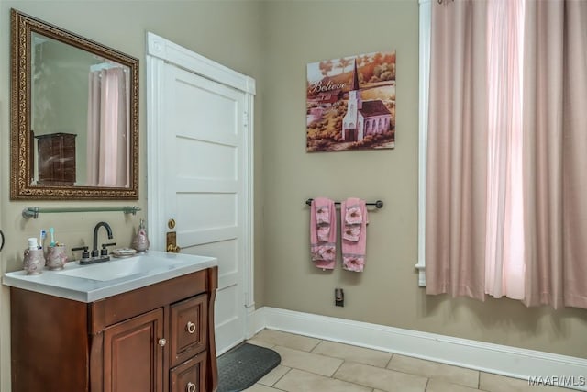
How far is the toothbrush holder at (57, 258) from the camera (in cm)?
153.9
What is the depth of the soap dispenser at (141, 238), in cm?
194.5
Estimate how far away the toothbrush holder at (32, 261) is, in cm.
146.0
